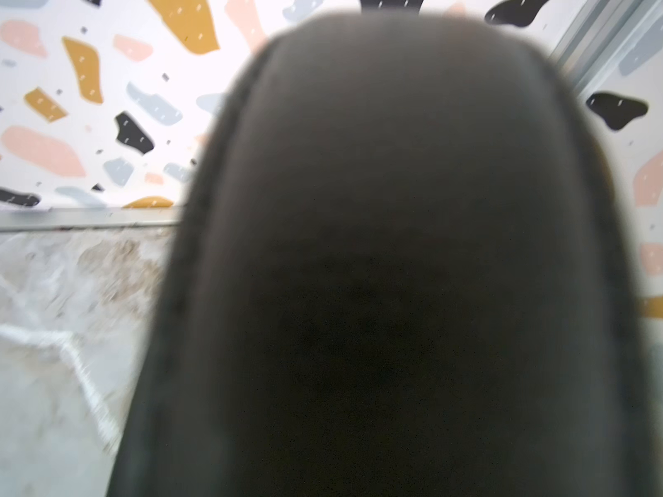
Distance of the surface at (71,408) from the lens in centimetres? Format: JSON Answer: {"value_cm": 22.8}
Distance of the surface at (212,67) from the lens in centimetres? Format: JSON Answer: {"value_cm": 23.7}
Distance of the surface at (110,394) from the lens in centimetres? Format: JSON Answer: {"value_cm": 23.6}
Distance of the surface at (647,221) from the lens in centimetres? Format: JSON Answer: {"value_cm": 22.9}
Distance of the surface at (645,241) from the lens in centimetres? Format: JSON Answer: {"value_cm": 23.1}
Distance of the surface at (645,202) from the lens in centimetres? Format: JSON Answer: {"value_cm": 22.9}
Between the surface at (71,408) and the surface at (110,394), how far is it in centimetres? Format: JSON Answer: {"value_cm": 2.7}
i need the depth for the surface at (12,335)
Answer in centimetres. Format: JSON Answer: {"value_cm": 25.0}
